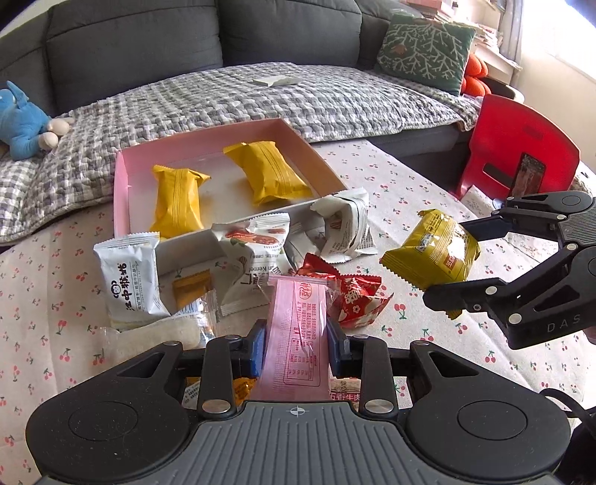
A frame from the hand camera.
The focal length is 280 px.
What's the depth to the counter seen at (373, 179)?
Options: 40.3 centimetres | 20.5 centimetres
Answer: 40.3 centimetres
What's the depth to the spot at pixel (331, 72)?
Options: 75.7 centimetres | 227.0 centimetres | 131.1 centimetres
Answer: 75.7 centimetres
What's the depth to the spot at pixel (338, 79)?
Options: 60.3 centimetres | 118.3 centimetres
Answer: 60.3 centimetres
